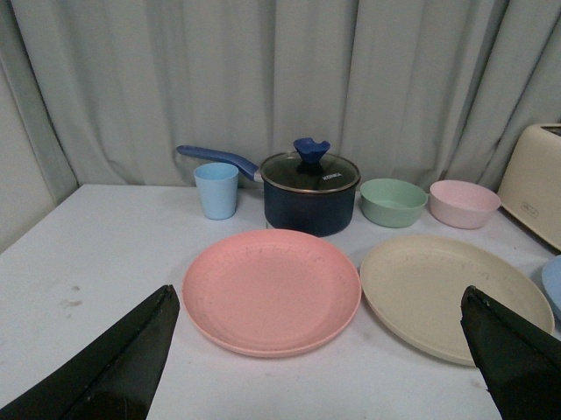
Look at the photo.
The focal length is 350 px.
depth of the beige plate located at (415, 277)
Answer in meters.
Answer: 0.490 m
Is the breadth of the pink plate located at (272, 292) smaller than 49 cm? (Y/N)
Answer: Y
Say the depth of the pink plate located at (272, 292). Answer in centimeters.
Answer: 46.2 cm
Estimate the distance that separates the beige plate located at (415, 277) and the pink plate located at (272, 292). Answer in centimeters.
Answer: 20.4 cm
